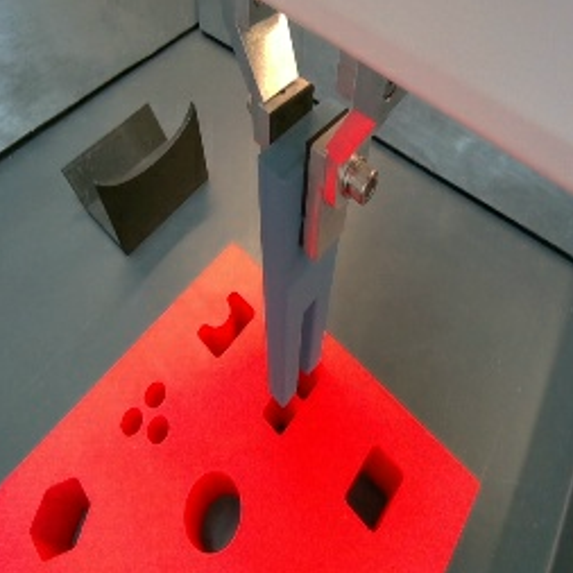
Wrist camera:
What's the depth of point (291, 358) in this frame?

The estimated depth of point (291, 358) from the camera is 20.3 cm.

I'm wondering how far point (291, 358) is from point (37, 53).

Between point (37, 53) and point (291, 358), the distance is 49.3 cm.

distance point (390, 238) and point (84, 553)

distance from point (390, 238) to point (84, 553) is roughly 32.4 cm

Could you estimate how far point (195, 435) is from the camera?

Point (195, 435) appears at a camera distance of 23.4 cm.

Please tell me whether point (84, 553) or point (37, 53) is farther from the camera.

Between point (37, 53) and point (84, 553), the one that lies farther from the camera is point (37, 53).

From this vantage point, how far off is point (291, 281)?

The depth at point (291, 281) is 16.2 cm.

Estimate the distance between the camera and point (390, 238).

From the lens, point (390, 238) is about 37.4 cm away.

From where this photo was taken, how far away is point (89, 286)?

Point (89, 286) sits 35.1 cm from the camera.

